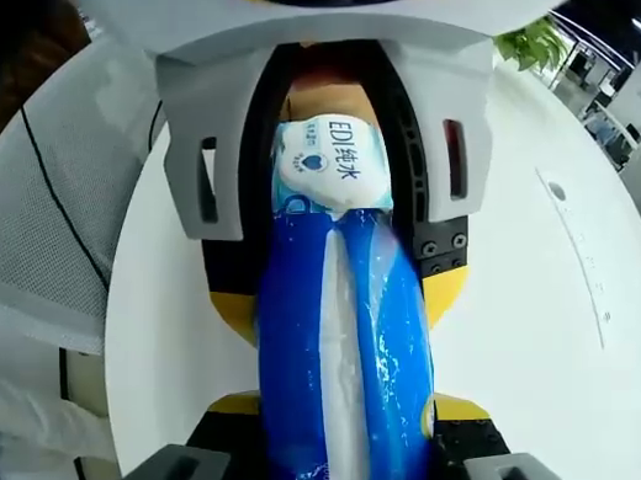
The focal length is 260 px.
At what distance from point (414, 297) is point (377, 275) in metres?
0.015

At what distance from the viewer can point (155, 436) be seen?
0.133 m

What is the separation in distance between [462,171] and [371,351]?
64 mm

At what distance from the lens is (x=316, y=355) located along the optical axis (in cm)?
7.0

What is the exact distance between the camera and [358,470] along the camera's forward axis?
5.1 centimetres

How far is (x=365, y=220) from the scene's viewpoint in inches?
3.73

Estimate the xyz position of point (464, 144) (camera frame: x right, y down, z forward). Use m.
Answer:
(0.043, -0.031, 0.068)

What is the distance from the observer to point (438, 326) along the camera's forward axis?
0.184 m

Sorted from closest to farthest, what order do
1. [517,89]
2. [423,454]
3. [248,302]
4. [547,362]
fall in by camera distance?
1. [423,454]
2. [248,302]
3. [547,362]
4. [517,89]

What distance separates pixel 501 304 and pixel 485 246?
61 millimetres

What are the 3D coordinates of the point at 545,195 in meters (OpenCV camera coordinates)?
(0.324, -0.081, 0.272)

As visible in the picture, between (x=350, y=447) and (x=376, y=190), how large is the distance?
5.69 inches

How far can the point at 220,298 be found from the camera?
9.5 centimetres

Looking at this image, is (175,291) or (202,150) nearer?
(202,150)

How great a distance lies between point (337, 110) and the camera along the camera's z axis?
9.90 inches

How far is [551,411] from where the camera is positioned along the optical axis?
0.437 ft

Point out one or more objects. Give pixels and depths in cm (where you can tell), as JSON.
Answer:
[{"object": "white mesh chair", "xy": [52, 228]}, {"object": "green plant", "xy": [530, 43]}, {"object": "pack", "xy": [342, 363], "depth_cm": 6.8}]

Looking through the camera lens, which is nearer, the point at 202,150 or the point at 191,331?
the point at 202,150
